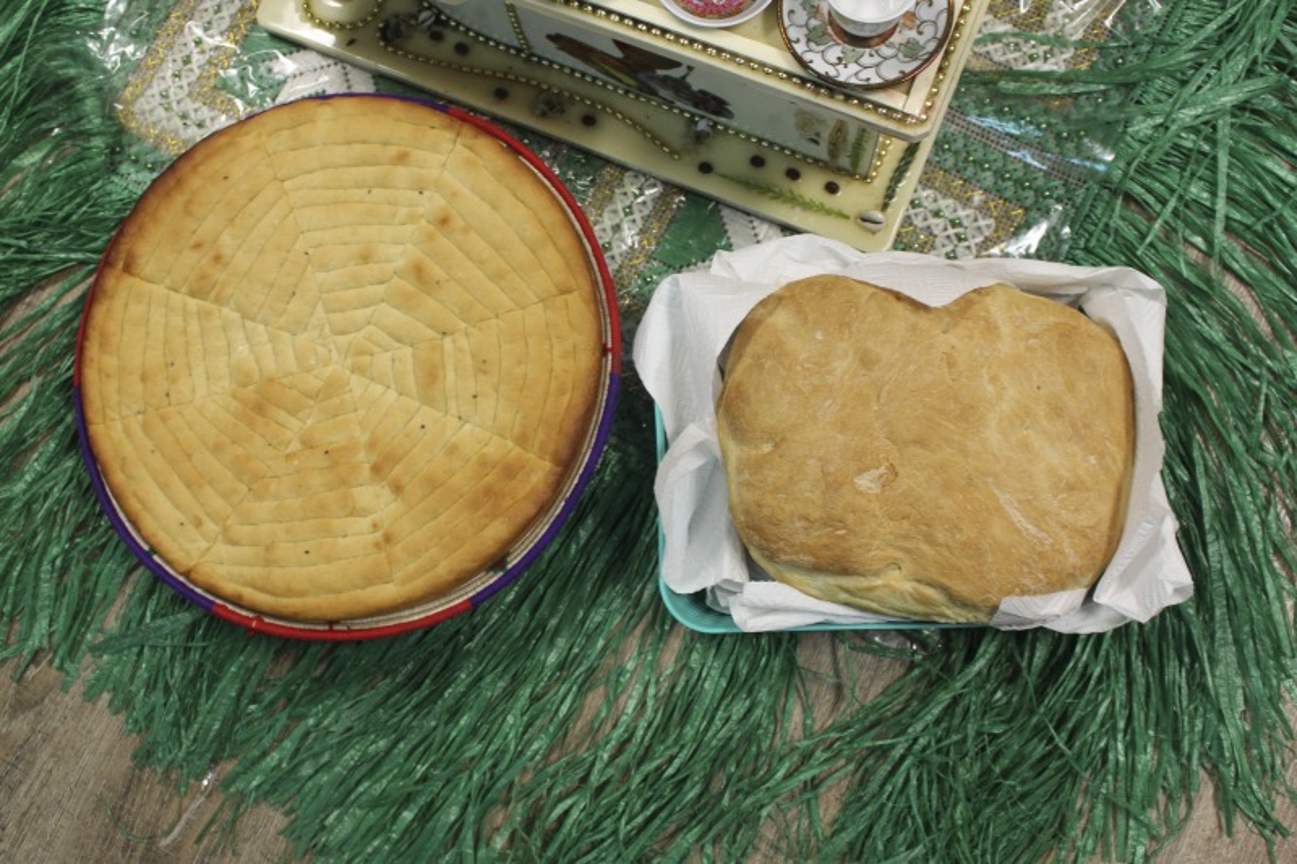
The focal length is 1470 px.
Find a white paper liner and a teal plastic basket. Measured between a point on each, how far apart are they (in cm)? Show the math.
White paper liner: at (926, 279), depth ≈ 104.9 cm
Teal plastic basket: at (725, 623), depth ≈ 109.6 cm
Offset across the image ≈ 28.7 cm
Depth offset = 109.6 - 104.9 = 4.7 cm
Total distance = sqrt(offset across the image^2 + depth offset^2) = sqrt(28.7^2 + 4.7^2) = 29.1 cm
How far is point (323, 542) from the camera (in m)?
1.044
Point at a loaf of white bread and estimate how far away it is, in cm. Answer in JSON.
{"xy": [924, 448], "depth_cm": 100.6}
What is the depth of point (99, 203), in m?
1.197
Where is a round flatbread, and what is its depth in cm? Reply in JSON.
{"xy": [342, 360], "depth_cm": 104.6}
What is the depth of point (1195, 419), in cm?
116.8
